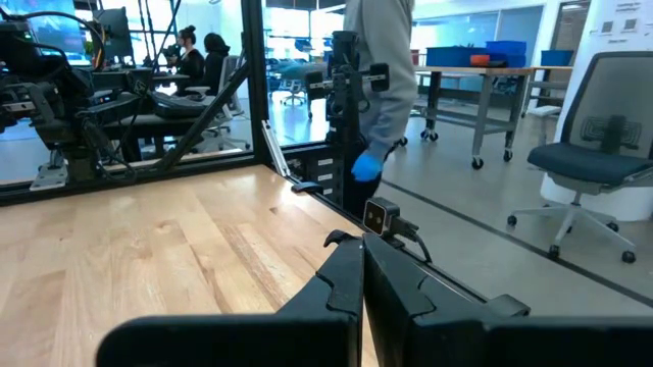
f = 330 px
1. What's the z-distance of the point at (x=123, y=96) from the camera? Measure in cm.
Close to 75.0 cm.
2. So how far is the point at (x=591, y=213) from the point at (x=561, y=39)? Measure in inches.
That's roughly 126.7 in.
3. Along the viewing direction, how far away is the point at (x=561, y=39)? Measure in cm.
The camera is 431.7 cm from the point at (x=561, y=39).
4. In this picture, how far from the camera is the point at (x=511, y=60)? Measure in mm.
Its depth is about 3416 mm.
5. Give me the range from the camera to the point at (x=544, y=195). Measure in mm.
Roughly 2701 mm from the viewpoint.
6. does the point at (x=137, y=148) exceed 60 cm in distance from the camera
Yes.
